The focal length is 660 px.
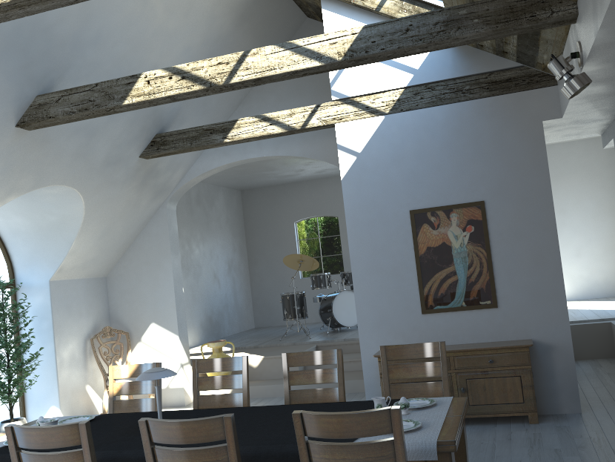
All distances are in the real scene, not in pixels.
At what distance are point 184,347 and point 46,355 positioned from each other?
1.74m

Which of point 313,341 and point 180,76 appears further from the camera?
point 313,341

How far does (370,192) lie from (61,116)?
9.90 ft

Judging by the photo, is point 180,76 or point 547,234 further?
point 547,234

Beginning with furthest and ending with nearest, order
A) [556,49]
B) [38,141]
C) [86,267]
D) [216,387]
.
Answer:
1. [86,267]
2. [38,141]
3. [556,49]
4. [216,387]

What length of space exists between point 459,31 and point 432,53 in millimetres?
2054

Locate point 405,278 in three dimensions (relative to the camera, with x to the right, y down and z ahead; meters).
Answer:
(0.99, 0.48, 6.62)

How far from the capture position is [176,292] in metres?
8.84

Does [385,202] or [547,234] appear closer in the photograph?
[547,234]

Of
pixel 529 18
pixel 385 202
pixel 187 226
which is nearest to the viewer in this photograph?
pixel 529 18

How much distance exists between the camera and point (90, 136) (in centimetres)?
661

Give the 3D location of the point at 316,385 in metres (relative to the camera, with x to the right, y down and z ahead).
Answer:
(0.12, 1.99, 8.45)

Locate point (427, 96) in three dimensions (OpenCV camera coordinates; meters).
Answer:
(1.21, -1.35, 6.61)

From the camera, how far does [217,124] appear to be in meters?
7.29

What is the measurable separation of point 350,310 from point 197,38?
5.68 m

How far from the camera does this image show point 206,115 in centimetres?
809

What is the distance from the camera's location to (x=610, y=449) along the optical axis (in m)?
4.98

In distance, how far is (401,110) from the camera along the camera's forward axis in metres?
6.69

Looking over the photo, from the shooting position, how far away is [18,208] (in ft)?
24.6

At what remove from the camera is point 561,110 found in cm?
622

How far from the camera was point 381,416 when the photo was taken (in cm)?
269

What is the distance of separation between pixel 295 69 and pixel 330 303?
259 inches

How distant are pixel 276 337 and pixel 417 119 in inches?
227
